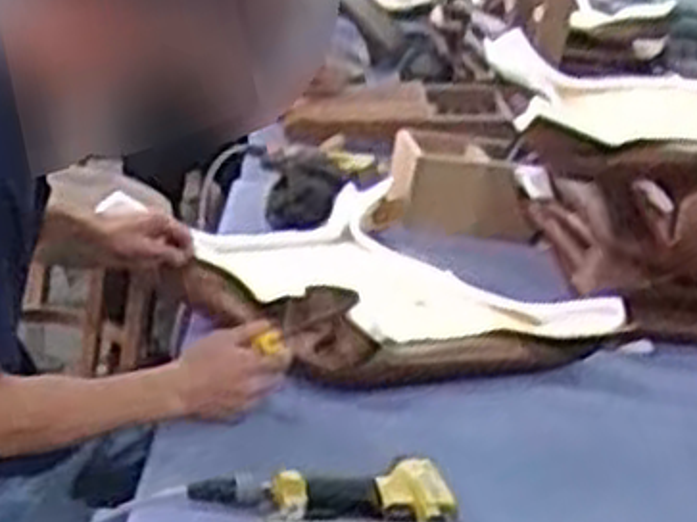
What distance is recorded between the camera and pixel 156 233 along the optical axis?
174.7 centimetres

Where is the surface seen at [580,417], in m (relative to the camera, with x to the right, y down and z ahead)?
(0.265, 0.180, 1.683)

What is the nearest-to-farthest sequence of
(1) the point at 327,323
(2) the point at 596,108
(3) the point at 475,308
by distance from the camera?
(1) the point at 327,323 → (3) the point at 475,308 → (2) the point at 596,108

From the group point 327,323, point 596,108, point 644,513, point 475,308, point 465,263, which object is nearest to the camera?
point 644,513

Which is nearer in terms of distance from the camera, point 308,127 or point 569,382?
point 569,382

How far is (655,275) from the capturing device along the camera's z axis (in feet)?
6.296

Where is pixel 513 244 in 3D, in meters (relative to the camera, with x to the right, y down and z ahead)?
(0.276, -0.029, 2.441)

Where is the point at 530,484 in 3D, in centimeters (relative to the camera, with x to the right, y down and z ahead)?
(18.4, 22.8, 148.8)

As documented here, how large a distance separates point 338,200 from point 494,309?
0.347m

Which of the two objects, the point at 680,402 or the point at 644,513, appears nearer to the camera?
the point at 644,513

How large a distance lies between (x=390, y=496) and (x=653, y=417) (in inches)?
17.61

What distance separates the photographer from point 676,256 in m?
1.906

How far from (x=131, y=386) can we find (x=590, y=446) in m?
0.518

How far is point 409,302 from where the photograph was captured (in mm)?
1890

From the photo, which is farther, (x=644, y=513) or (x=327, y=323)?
(x=327, y=323)

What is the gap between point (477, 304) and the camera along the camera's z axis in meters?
1.902

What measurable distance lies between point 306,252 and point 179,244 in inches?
14.12

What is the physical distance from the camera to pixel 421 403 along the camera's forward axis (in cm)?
161.1

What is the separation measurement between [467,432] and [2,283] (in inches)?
21.08

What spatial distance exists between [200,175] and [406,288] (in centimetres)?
100.2

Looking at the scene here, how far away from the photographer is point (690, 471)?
1568 millimetres

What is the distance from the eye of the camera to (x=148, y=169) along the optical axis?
280.7cm

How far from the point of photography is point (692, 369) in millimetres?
1833
